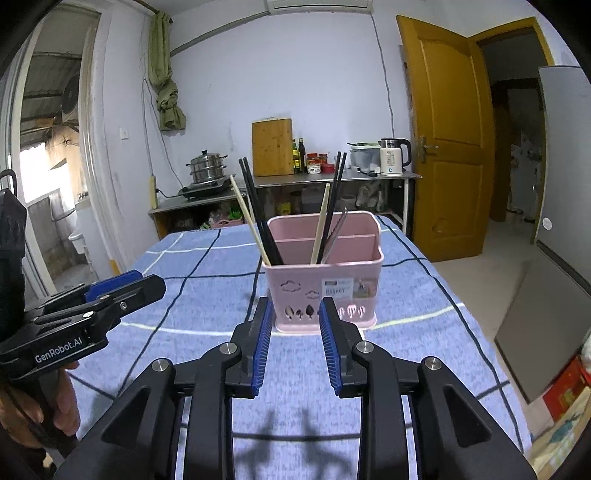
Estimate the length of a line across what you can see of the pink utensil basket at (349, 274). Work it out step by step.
Physical size: about 13.5 cm
Edge pixels: (267, 276), (380, 269)
Size in pixels = sqrt((380 - 267)^2 + (276 - 269)^2) = 113 px
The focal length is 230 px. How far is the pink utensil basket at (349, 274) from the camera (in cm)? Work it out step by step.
Depth = focal length * physical size / size in pixels = 230 * 13.5 / 113 = 27.5 cm
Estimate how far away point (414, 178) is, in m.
1.218
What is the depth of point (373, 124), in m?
1.503
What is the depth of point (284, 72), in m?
1.356
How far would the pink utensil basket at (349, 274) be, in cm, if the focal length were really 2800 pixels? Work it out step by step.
Depth = focal length * physical size / size in pixels = 2800 * 13.5 / 113 = 334.5 cm
